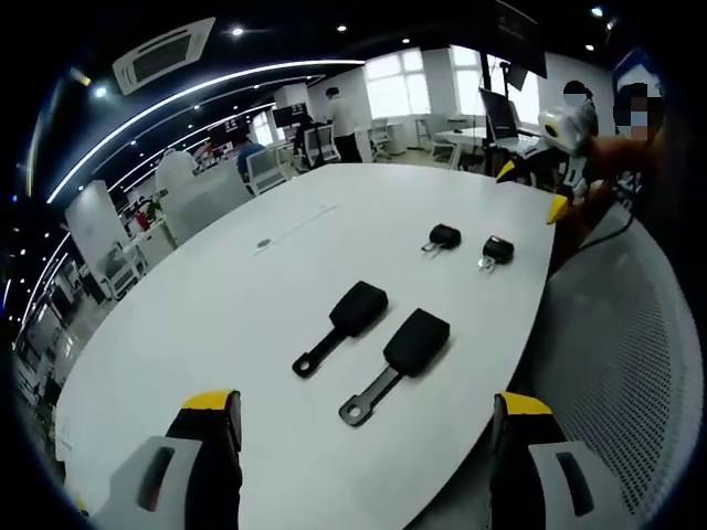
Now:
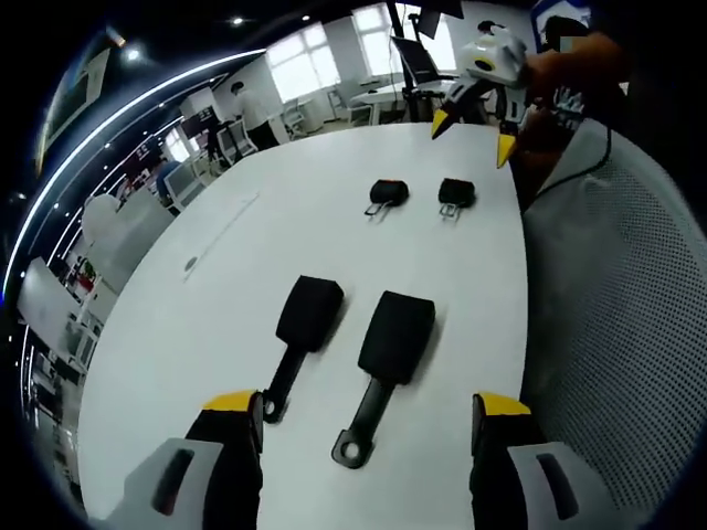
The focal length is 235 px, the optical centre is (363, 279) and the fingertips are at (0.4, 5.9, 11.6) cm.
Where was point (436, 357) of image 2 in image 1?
[441, 364]
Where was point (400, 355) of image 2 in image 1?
[414, 355]
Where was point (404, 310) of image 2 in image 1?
[427, 325]
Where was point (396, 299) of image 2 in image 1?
[423, 316]
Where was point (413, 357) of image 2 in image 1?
[424, 359]
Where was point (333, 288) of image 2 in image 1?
[380, 296]
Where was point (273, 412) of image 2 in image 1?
[307, 369]
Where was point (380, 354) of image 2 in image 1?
[400, 350]
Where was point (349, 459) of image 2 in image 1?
[351, 417]
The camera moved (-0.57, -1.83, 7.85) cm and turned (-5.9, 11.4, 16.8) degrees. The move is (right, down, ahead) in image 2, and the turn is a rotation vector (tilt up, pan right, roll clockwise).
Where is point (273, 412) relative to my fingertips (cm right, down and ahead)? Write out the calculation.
Same point in image 1: (307, 369)
Lens distortion: too large to triangulate
Depth ~ 18.7 cm
Right of the camera ~ -8.7 cm
Down from the camera ~ 12.7 cm
Offset = (right, down, depth) - fingertips = (-8.7, 12.7, 18.7) - (0.4, 5.9, 11.6) = (-9.1, 6.8, 7.1) cm
Between the fingers? no
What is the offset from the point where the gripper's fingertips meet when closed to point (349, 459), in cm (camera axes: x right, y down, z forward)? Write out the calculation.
Same point in image 1: (351, 417)
Lens distortion: too large to triangulate
Depth ~ 15.0 cm
Right of the camera ~ -1.2 cm
Down from the camera ~ 14.7 cm
Offset = (right, down, depth) - fingertips = (-1.2, 14.7, 15.0) - (0.4, 5.9, 11.6) = (-1.6, 8.8, 3.4) cm
Between the fingers? no
